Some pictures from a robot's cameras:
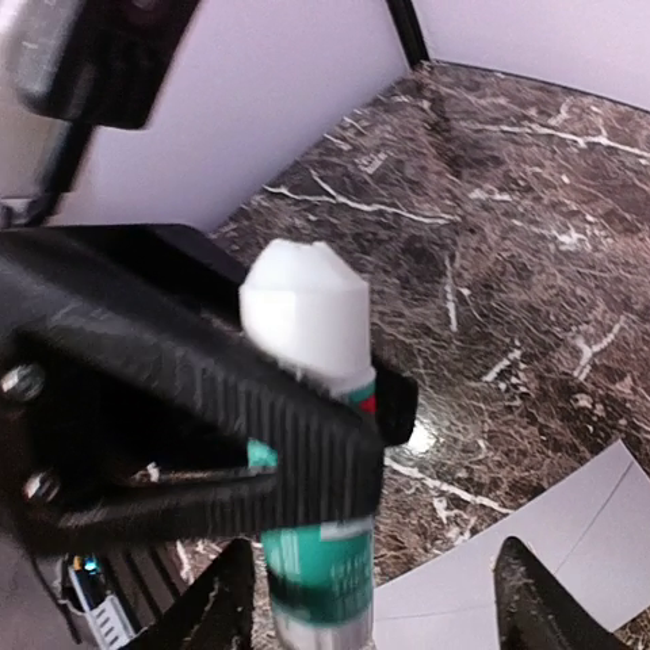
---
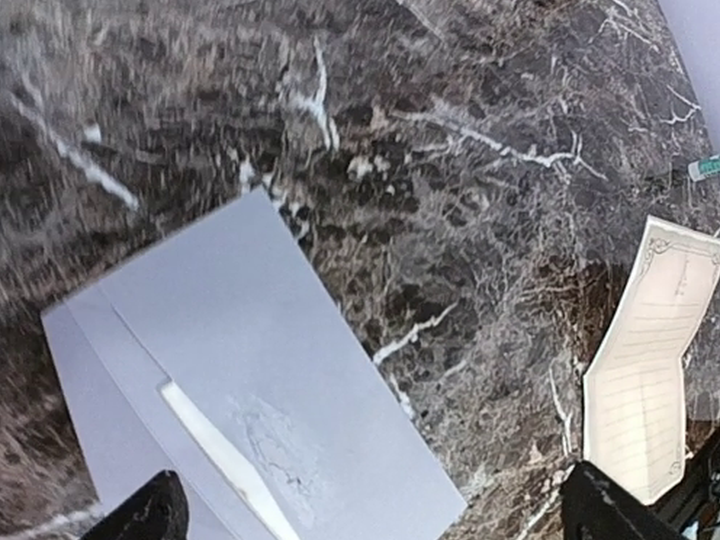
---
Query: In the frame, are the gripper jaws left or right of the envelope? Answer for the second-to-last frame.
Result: left
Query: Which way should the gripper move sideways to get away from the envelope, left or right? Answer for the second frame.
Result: right
